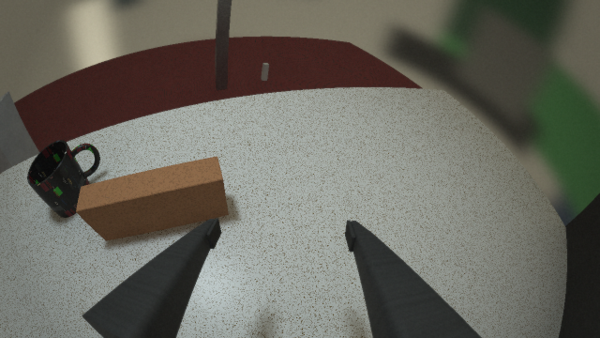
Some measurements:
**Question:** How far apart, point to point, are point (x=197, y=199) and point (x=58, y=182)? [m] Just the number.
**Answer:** 0.218

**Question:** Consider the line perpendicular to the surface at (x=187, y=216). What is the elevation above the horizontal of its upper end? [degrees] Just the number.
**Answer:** 0

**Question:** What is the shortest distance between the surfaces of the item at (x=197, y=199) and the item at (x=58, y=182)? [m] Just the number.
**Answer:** 0.062

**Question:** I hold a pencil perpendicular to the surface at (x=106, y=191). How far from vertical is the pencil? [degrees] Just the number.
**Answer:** 0

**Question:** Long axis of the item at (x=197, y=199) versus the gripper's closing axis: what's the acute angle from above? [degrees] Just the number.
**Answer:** 25

